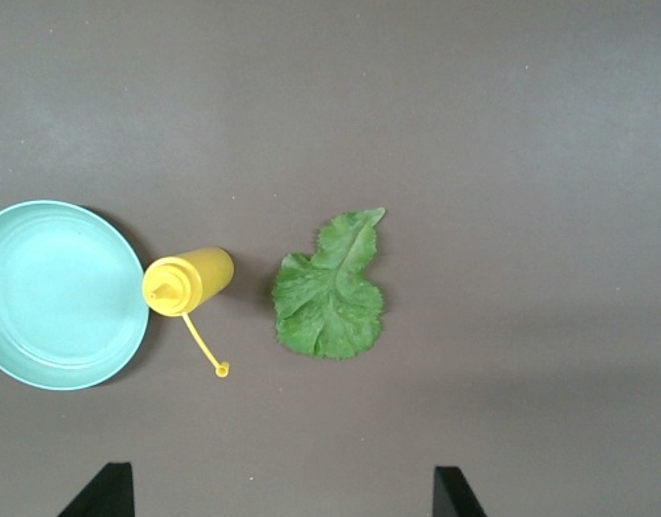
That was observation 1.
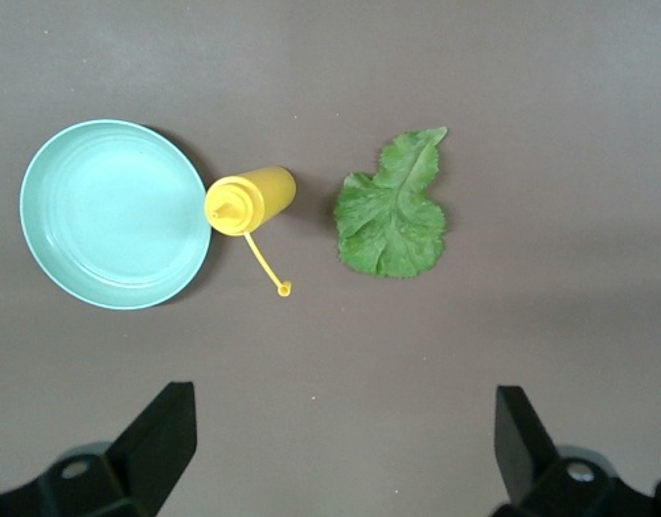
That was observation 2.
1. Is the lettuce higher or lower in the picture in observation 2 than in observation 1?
higher
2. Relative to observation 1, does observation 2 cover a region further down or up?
down
